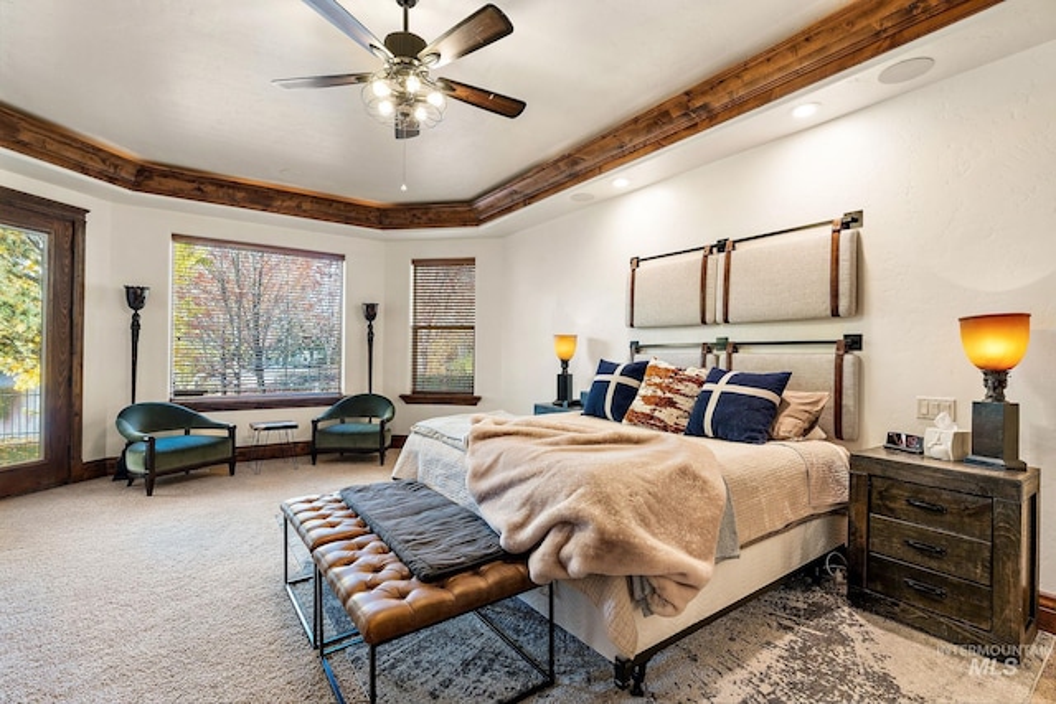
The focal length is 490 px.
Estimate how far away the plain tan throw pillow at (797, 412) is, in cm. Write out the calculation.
Endpoints: (772, 438), (830, 394)
Real size ≈ 40.5 cm
Size in pixels = √((830 - 772)² + (438 - 394)²) = 73 px
Depth = focal length × real size / size in pixels = 490 × 40.5 / 73 = 271.8 cm
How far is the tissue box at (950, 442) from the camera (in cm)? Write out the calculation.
Endpoints: (924, 444), (970, 444)
Real size ≈ 20.2 cm
Size in pixels = 970 - 924 = 46 px
Depth = focal length × real size / size in pixels = 490 × 20.2 / 46 = 215.2 cm
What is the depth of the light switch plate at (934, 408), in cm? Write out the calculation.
Endpoints: (916, 408), (956, 408)
Real size ≈ 20.3 cm
Size in pixels = 956 - 916 = 40 px
Depth = focal length × real size / size in pixels = 490 × 20.3 / 40 = 248.7 cm
